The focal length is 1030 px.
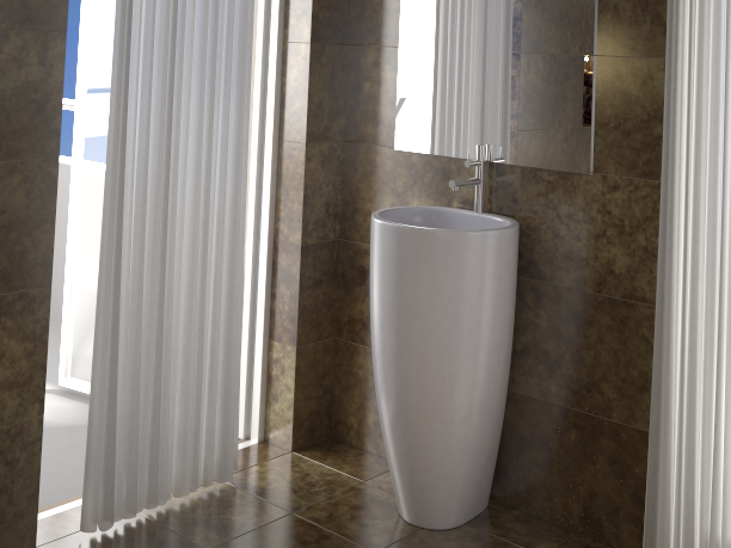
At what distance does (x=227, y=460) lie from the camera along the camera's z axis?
3570mm

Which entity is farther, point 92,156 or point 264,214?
point 92,156

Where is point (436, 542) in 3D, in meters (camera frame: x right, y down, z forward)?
(0.20, 0.74, 3.32)

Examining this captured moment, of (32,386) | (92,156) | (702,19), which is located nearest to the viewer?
(702,19)

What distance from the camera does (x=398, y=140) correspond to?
365 cm

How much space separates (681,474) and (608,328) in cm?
42

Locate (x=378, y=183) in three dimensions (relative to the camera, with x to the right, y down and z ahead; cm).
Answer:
(5, -32, 375)

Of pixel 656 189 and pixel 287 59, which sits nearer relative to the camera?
pixel 656 189

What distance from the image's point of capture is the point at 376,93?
3.70m

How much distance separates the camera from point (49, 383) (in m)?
4.55

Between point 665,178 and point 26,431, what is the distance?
1915 mm

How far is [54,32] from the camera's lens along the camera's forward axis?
283 centimetres

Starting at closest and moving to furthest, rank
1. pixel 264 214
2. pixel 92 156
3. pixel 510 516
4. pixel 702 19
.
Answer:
1. pixel 702 19
2. pixel 510 516
3. pixel 264 214
4. pixel 92 156

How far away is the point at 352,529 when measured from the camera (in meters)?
3.37

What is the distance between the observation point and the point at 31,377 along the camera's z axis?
303 centimetres

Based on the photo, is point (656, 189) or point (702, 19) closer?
point (702, 19)

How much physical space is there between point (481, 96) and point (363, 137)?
1.80ft

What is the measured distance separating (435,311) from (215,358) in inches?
30.5

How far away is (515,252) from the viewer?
3.24 metres

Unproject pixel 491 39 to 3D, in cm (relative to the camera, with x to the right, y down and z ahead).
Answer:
(42, -75, 333)

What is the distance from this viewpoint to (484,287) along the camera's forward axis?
10.3ft

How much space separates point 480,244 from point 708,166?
0.68m

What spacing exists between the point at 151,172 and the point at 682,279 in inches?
61.8
